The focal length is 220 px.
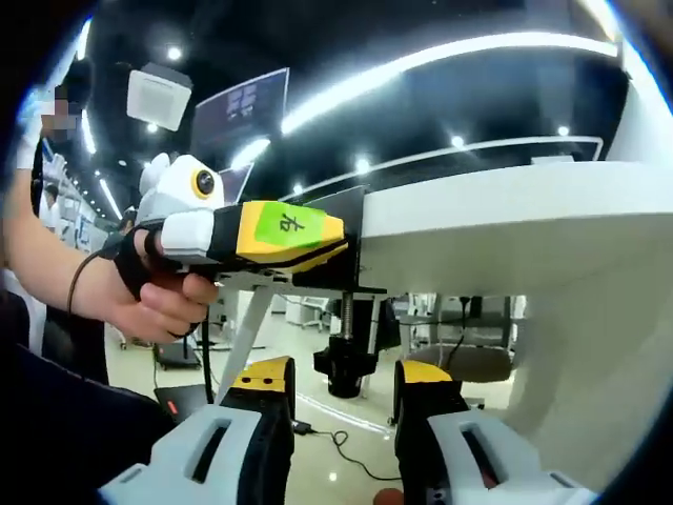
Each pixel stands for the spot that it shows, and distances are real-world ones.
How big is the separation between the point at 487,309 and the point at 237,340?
3.966 feet

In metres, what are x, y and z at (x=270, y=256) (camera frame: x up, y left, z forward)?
(-0.001, 0.033, 0.093)

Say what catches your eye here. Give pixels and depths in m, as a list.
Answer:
- clamp [352, 210]: 0.116 m
- worktop [505, 226]: 0.074 m

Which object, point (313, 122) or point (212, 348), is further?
point (313, 122)

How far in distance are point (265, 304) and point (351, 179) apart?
3.745 m

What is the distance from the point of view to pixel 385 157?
3.395 m

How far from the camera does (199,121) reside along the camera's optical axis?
83.3 cm

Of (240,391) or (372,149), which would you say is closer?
(240,391)

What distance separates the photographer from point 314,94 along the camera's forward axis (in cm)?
221.3

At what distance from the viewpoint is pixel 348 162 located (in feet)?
12.017

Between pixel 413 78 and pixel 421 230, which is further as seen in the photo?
pixel 413 78

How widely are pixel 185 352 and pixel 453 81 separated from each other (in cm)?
374.6

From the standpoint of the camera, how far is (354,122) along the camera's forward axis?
2751 millimetres

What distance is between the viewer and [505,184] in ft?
0.234

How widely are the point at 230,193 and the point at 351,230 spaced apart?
2.763ft

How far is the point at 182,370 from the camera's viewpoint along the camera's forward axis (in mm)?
1061

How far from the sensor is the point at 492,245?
0.100 m

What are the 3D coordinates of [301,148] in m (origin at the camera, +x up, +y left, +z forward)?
(1.750, 0.766, 3.394)
